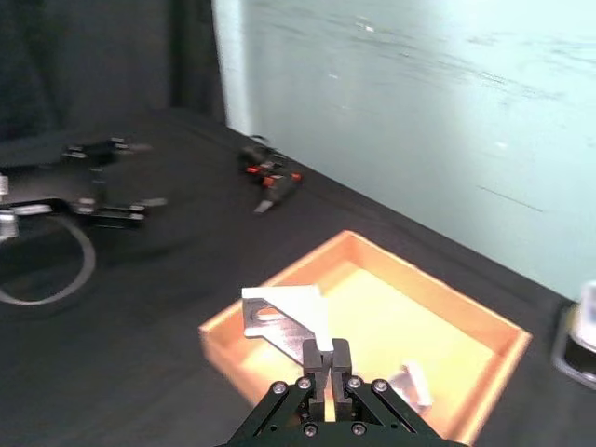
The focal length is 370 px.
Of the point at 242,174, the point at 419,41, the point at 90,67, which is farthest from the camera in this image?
the point at 90,67

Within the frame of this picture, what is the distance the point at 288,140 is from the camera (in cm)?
106.7

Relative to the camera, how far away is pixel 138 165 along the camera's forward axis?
0.60m

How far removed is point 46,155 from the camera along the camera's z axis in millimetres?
623

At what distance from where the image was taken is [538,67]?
56.5 cm

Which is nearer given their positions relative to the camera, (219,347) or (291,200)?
(219,347)

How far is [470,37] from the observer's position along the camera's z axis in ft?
2.02

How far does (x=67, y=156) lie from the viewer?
0.34m

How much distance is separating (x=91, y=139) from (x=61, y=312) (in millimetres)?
427

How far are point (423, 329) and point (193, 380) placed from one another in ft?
0.73

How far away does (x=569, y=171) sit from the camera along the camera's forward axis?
1.932ft

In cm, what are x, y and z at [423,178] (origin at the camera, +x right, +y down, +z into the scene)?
(27.2, -10.0, 79.2)

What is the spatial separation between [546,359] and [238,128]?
1.02m

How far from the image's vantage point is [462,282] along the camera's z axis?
42.1cm

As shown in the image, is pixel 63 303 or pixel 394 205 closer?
pixel 63 303

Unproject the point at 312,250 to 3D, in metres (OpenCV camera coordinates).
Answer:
(0.019, 0.032, 0.455)

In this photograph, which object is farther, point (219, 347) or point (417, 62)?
point (417, 62)

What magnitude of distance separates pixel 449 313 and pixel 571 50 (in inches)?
17.77

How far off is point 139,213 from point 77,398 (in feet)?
0.53

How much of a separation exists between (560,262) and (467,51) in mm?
410

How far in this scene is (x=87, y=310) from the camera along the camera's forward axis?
0.36 meters

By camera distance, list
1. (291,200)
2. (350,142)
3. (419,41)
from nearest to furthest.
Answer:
(291,200) → (419,41) → (350,142)

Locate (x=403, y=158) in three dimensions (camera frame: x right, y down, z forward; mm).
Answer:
(234, -145, 807)
